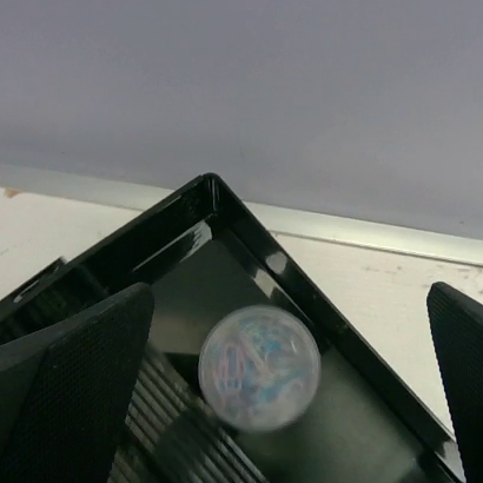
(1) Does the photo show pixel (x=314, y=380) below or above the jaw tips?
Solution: below
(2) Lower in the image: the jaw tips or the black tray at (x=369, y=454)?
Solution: the black tray at (x=369, y=454)
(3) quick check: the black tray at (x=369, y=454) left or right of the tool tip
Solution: right
